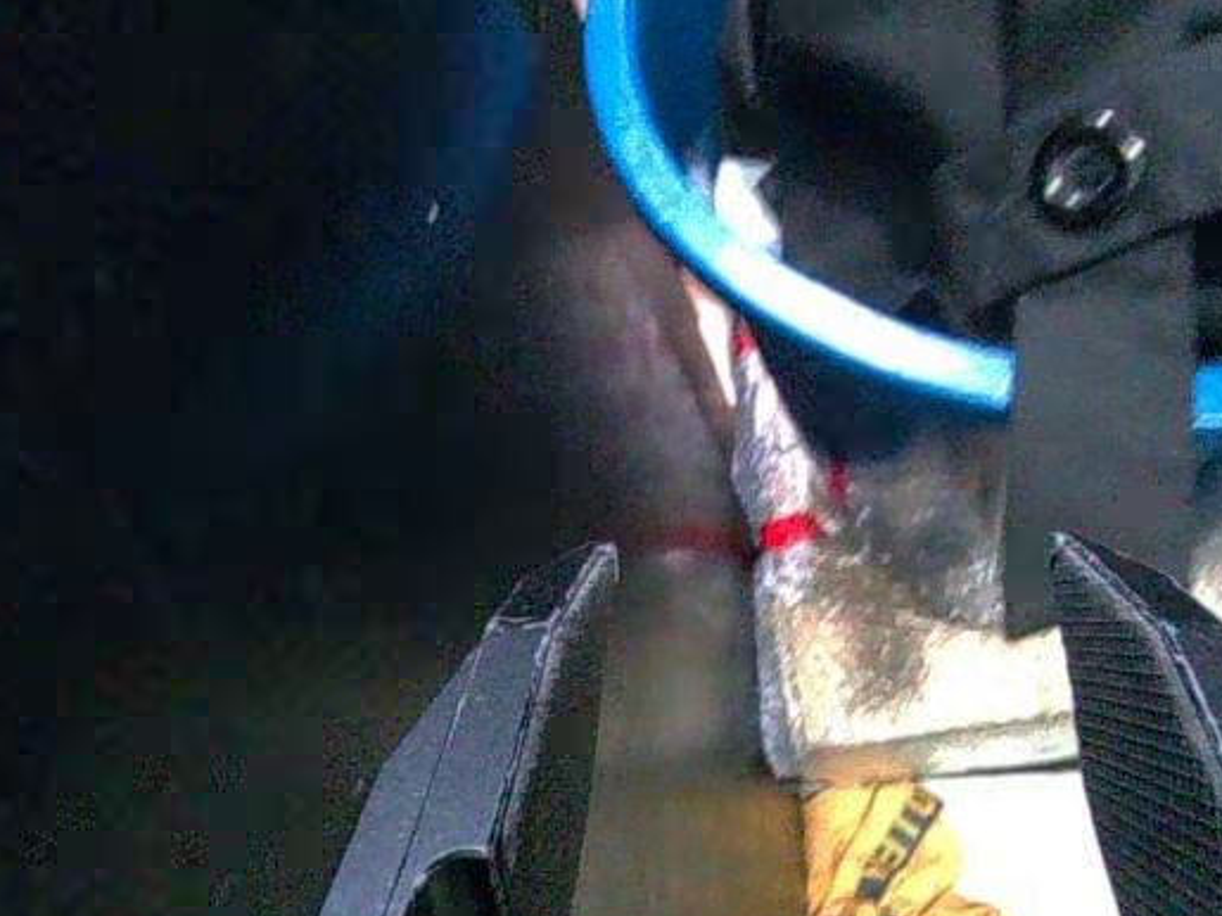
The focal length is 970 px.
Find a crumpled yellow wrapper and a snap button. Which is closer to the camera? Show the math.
Crumpled yellow wrapper: pixel (902, 912), depth ~ 61.9 cm
Snap button: pixel (1087, 169), depth ~ 19.1 cm
Depths: 19.1 < 61.9
Closer to the camera: snap button
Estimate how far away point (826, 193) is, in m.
0.265
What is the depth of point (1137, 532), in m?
0.190
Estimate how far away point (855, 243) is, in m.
0.261
